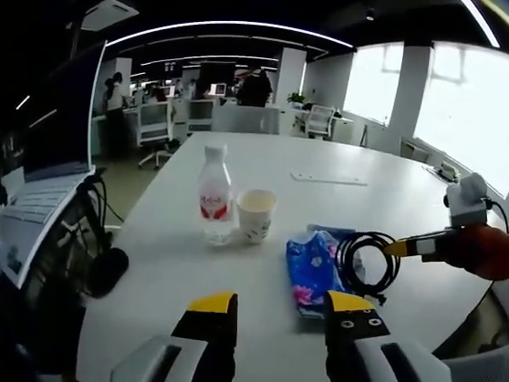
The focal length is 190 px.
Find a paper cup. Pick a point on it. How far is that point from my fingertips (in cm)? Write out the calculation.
Where the fingertips would meet: pixel (277, 284), depth ≈ 12.4 cm
Paper cup: pixel (255, 204), depth ≈ 33.3 cm
Ahead = object depth - fingertip depth = 33.3 - 12.4 = 20.9 cm
Right of the fingertips ≈ -4.1 cm
Down from the fingertips ≈ -6.0 cm
Distance = sqrt(ahead^2 + right^2 + down^2) = sqrt(20.9^2 + (-4.1)^2 + (-6.0)^2) = 22.1 cm
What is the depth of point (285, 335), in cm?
21.2
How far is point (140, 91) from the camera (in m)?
2.029
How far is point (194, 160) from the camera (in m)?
0.628
